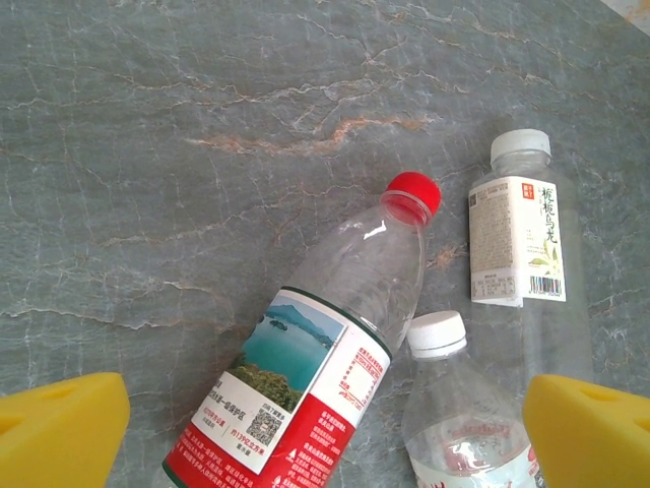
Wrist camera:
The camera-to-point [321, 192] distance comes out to 249mm.
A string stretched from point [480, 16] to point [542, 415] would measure 365mm.
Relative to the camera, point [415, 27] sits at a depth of 310mm.
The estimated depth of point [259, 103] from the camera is 240mm.
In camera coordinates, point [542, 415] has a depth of 87mm.
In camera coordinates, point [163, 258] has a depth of 202mm.
